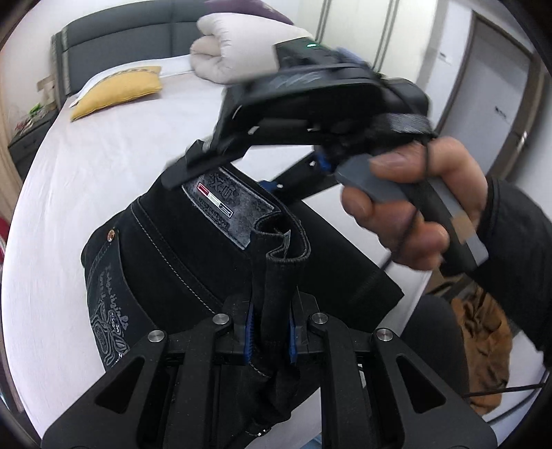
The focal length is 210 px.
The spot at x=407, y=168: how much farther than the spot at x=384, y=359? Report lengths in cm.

3.8 centimetres

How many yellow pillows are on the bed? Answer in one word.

One

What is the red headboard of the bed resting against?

The headboard is grey, not red.

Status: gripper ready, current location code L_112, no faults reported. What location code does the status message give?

L_112

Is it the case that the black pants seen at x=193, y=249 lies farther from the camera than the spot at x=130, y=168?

No

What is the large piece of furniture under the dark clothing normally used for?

Sleeping or resting on

